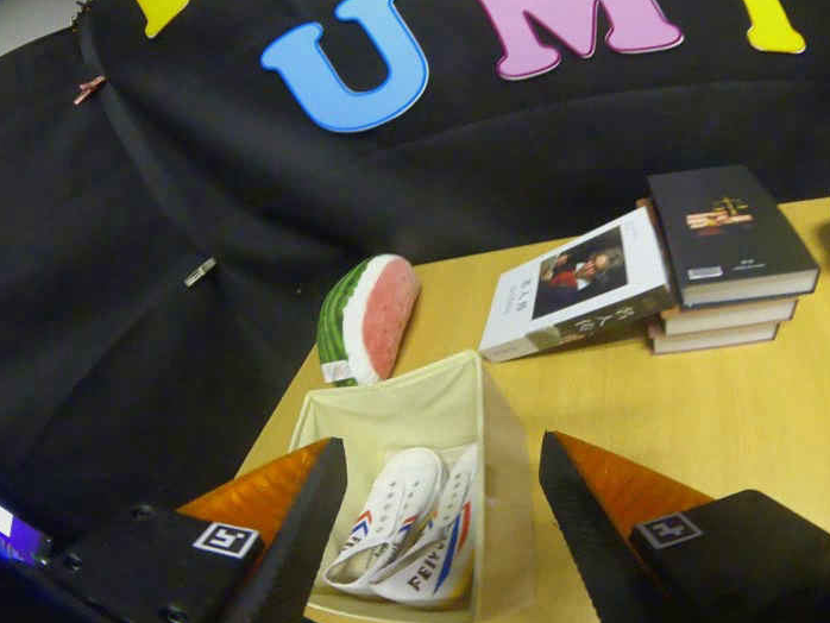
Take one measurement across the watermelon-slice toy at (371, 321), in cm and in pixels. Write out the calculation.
Actual size ≈ 14.4 cm
Edges: (322, 305), (405, 333)
Apparent size = √((405 − 322)² + (333 − 305)²) = 88 px
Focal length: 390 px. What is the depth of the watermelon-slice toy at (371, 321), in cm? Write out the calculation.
Distance from the camera = focal length × actual size / apparent size = 390 × 14.4 / 88 = 63.8 cm
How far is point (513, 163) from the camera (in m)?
0.72
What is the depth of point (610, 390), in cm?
42.0
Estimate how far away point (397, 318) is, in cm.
64.3
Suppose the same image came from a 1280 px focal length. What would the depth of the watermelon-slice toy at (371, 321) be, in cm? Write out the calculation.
Distance from the camera = focal length × actual size / apparent size = 1280 × 14.4 / 88 = 209.5 cm
